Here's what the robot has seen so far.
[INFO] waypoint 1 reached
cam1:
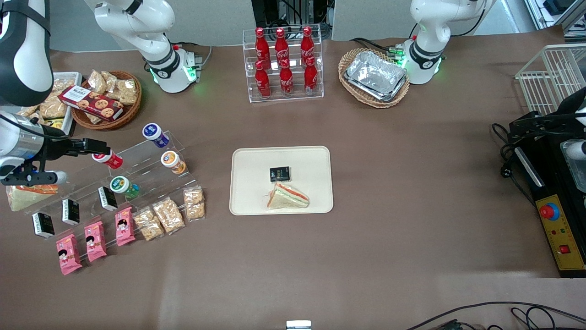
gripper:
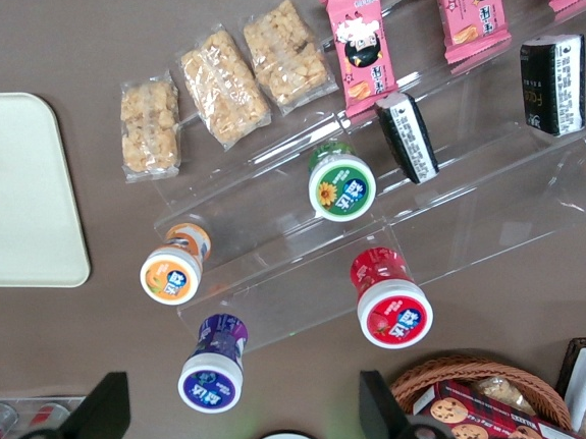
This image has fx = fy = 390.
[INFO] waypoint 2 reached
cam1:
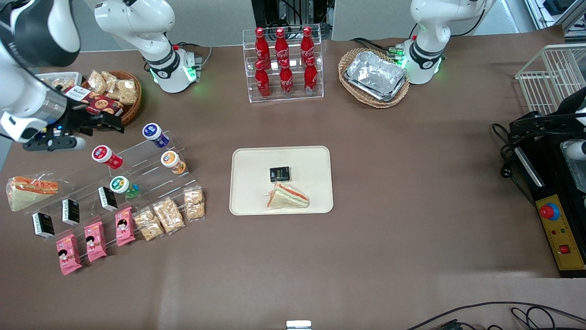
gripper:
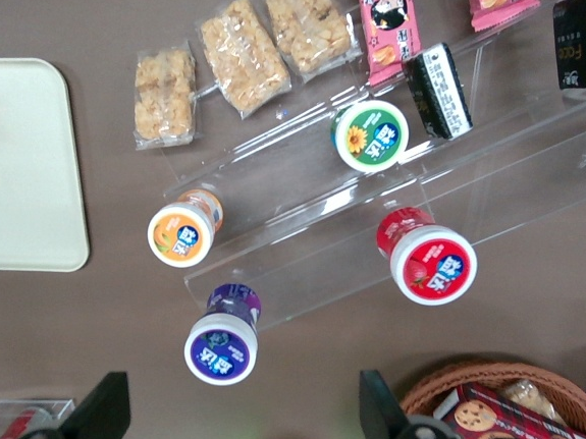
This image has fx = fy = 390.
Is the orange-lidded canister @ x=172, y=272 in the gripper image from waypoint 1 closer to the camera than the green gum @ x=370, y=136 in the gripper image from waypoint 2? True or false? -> False.
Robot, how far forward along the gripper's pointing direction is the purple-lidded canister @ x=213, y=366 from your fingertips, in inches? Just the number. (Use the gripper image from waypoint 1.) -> 6.6
